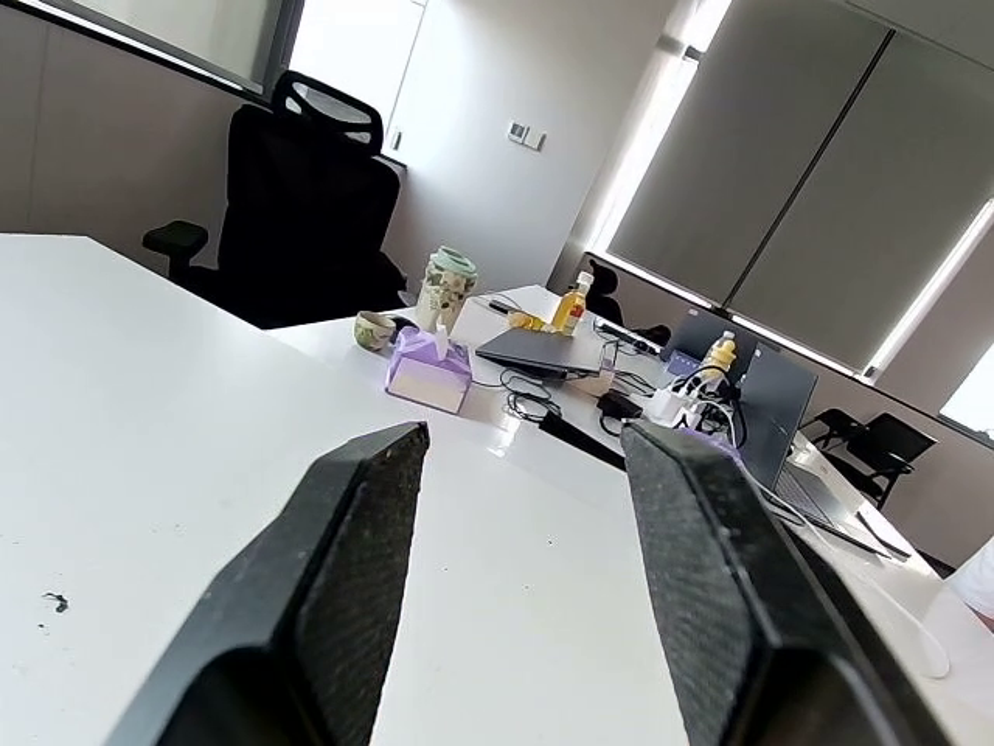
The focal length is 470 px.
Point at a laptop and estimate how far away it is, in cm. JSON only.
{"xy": [536, 353], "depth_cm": 89.8}
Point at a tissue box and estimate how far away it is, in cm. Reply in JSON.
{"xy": [432, 379], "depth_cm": 58.2}
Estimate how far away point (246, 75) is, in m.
1.47
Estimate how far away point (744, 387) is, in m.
1.06
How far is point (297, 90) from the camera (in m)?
1.38
